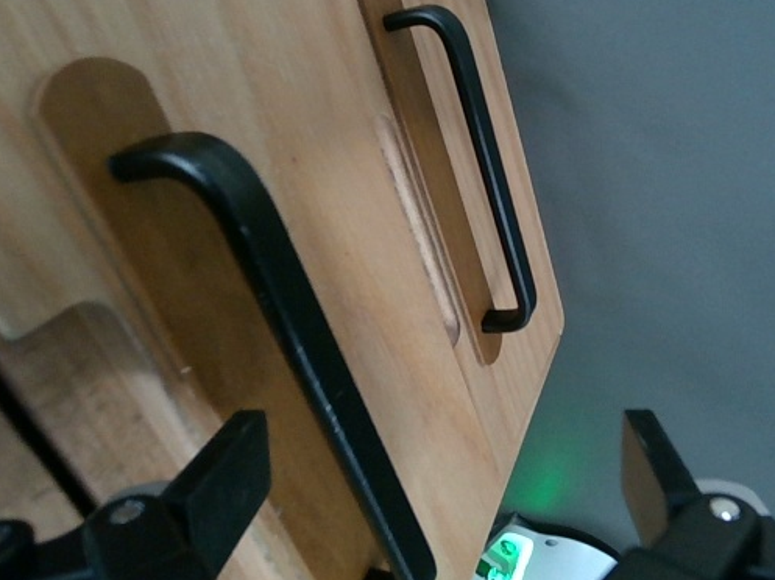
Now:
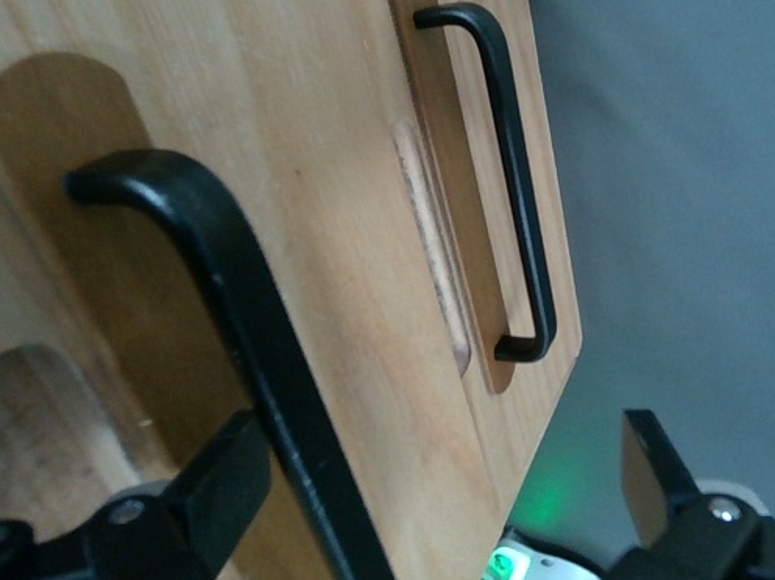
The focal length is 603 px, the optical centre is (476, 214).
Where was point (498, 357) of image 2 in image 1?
[485, 330]
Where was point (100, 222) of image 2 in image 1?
[137, 198]
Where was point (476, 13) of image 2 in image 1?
[439, 13]
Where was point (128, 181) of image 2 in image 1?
[164, 156]
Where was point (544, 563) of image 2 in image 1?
[549, 543]
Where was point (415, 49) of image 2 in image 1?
[387, 49]
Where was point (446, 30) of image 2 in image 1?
[413, 31]
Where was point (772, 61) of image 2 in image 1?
[710, 41]
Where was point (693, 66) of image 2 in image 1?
[640, 51]
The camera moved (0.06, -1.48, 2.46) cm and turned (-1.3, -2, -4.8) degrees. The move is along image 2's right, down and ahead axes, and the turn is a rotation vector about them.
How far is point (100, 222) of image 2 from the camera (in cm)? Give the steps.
Match in image 1: (137, 198)
Lens distortion: small
Corrected for the turn = (137, 198) rotated by (1.3, 2, 4.8) degrees = (167, 158)
Parallax in x = 167 - 100 = 67 px
Pixels from centre = 167 - 476 = -309 px
Depth = (focal length × move right - pixels from centre × move ahead) / parallax = (603 × 0.06 - (-309) × 2.46) / 67 = (36.18 - (-760.14)) / 67 = 796.32 / 67 = 11.9 cm
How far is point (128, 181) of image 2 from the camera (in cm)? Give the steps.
Match in image 1: (164, 156)
Lens distortion: small
Corrected for the turn = (164, 156) rotated by (1.3, 2, 4.8) degrees = (196, 119)
Parallax in x = 196 - 128 = 68 px
Pixels from centre = 196 - 476 = -280 px
Depth = (focal length × move right - pixels from centre × move ahead) / parallax = (603 × 0.06 - (-280) × 2.46) / 68 = (36.18 - (-688.8)) / 68 = 724.98 / 68 = 10.7 cm
